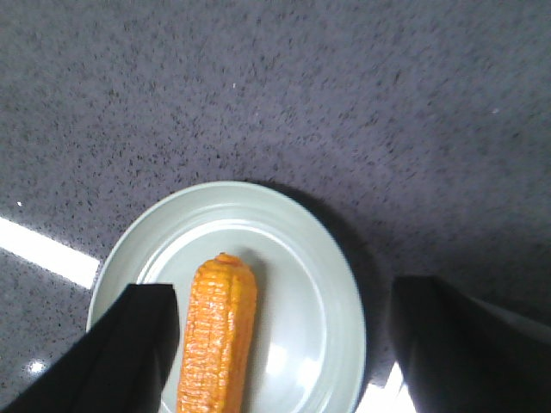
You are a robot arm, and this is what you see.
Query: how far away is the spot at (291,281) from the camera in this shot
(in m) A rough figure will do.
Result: 0.28 m
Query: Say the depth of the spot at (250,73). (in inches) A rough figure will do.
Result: 13 in
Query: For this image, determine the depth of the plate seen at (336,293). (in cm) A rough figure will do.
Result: 27 cm
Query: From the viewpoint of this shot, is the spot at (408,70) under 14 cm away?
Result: no
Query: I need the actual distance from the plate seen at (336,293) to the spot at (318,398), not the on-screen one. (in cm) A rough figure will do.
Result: 6 cm
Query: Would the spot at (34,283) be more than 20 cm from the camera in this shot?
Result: yes
